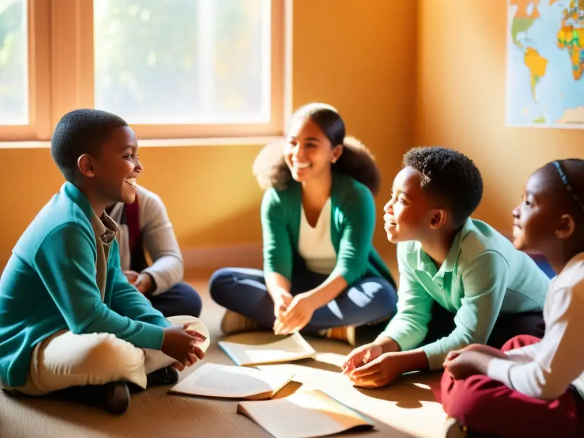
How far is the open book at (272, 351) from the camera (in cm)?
220.1
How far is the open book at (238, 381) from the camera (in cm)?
190.7
